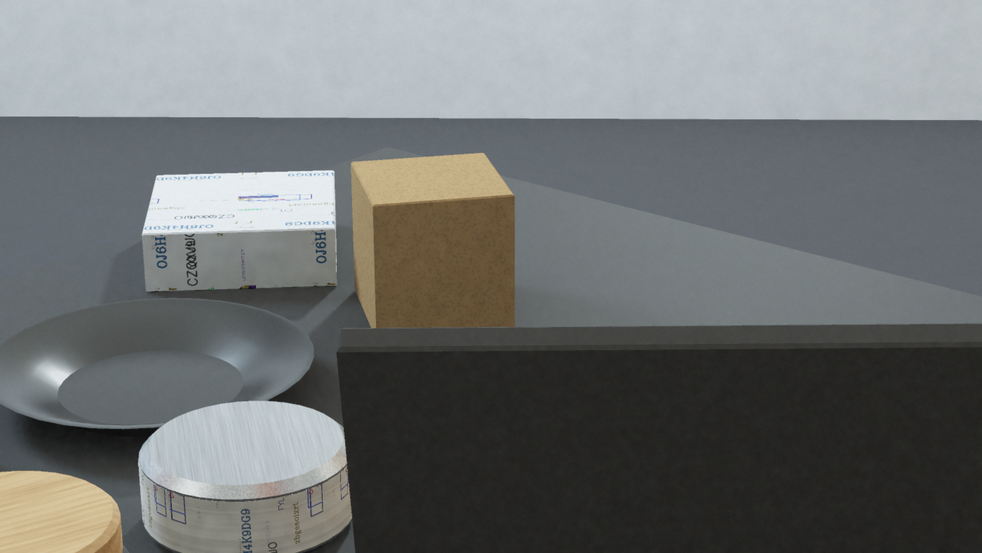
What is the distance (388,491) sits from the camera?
575 mm

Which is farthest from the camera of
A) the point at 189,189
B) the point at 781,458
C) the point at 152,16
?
the point at 152,16

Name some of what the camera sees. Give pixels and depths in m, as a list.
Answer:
- plate (149, 363): 0.951 m

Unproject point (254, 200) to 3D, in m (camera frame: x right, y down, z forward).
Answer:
(-0.127, -0.041, 1.085)

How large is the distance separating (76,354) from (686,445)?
18.33 inches

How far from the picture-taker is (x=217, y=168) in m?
3.97

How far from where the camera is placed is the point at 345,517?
795 mm

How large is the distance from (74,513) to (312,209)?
1.580 ft

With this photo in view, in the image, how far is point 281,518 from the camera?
0.77 metres

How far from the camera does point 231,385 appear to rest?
927 mm

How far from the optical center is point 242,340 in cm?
96.0

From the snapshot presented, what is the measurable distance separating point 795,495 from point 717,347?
2.92 inches

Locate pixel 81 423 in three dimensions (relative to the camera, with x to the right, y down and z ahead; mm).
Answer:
(-174, 62, 857)

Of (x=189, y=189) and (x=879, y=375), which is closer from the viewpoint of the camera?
(x=879, y=375)

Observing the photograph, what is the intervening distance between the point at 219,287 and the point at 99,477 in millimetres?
217

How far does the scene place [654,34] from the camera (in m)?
4.21

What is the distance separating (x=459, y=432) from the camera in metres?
0.55

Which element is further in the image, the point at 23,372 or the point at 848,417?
the point at 23,372
